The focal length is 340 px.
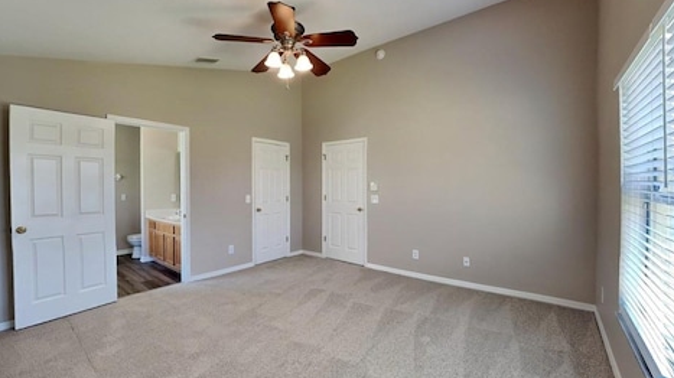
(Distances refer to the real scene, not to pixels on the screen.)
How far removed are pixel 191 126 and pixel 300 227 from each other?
2.55 metres

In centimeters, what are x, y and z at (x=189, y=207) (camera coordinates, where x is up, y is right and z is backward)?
(-25, -194, -432)

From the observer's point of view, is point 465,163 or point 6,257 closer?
point 6,257

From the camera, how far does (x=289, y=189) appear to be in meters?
5.83

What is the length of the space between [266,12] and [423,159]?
259 centimetres

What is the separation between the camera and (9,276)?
284cm

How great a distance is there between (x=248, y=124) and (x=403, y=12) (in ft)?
8.34

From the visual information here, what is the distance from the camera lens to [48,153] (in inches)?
119

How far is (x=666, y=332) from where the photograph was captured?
143cm

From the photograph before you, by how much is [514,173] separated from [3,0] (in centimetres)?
461

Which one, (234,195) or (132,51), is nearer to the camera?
(132,51)

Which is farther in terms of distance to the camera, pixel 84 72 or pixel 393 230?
pixel 393 230

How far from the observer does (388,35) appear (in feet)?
14.9

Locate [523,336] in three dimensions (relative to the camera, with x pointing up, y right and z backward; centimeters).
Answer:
(-125, 154, -287)

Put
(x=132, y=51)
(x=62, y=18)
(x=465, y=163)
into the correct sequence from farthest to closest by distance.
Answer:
(x=465, y=163), (x=132, y=51), (x=62, y=18)

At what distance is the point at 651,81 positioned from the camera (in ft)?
5.84

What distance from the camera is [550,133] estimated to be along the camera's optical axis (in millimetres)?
3737

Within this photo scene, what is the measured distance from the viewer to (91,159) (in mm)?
3331

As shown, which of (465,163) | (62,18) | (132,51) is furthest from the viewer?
(465,163)

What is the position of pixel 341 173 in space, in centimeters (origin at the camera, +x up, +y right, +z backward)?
(22, 4, -551)

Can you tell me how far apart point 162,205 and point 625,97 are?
620 centimetres

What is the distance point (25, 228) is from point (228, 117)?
8.82ft

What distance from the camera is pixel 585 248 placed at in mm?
3526
